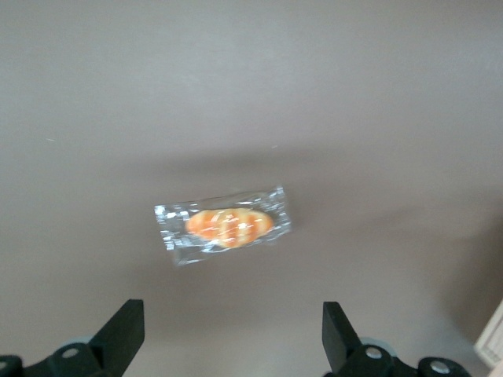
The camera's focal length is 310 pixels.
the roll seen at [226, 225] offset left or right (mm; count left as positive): 29
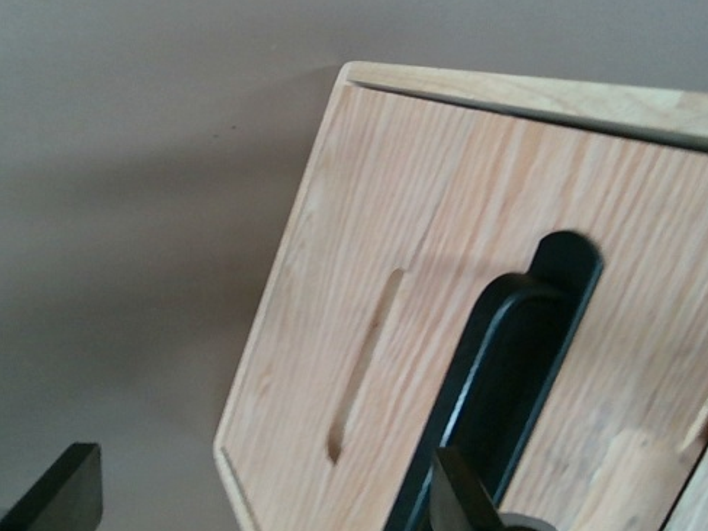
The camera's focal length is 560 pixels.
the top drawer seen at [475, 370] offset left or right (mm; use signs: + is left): -78
